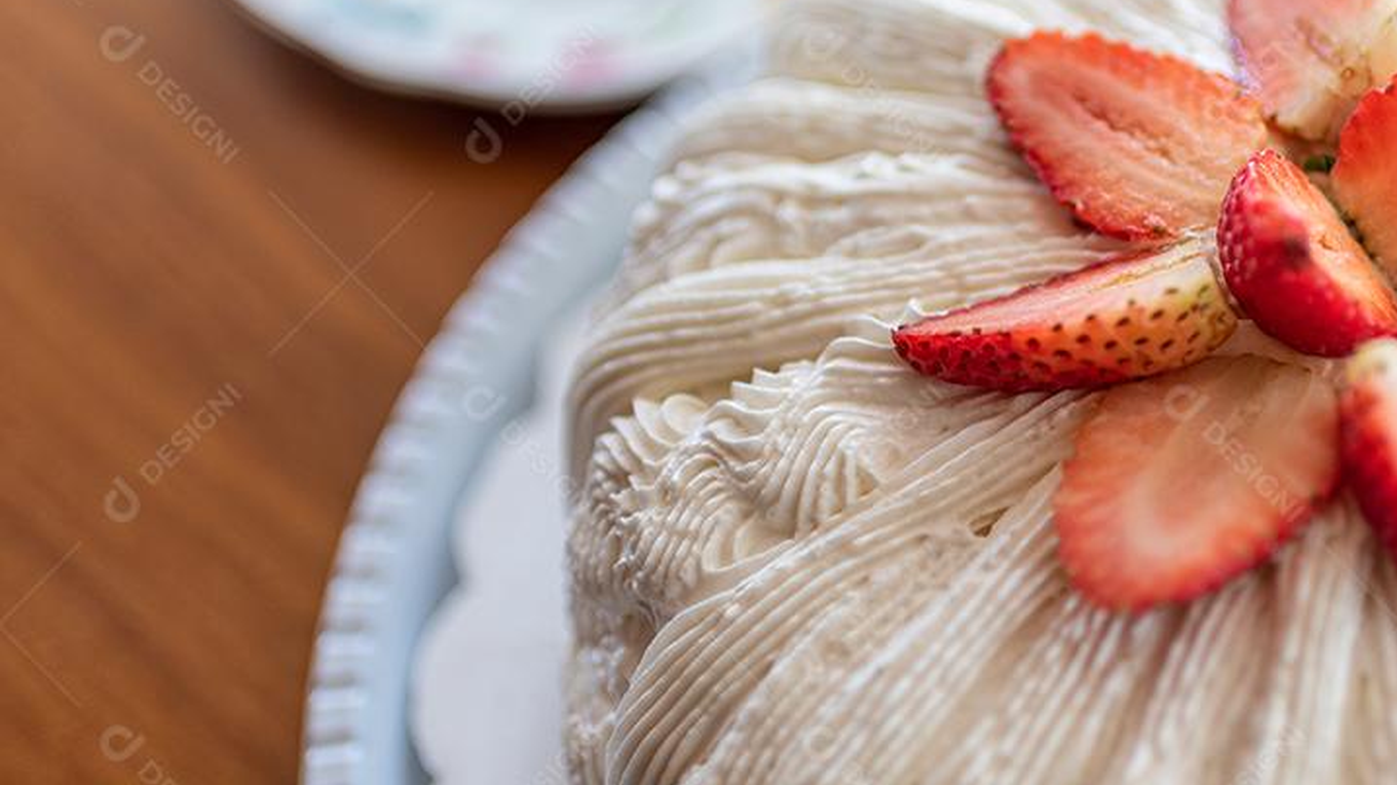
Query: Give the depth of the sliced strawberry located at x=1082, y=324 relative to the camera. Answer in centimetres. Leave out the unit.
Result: 34.4
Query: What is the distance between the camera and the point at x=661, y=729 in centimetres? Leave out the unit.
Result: 35.6
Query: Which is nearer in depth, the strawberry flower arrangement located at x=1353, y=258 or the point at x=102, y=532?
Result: strawberry flower arrangement located at x=1353, y=258
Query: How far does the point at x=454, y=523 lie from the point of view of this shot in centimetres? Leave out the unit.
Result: 43.0
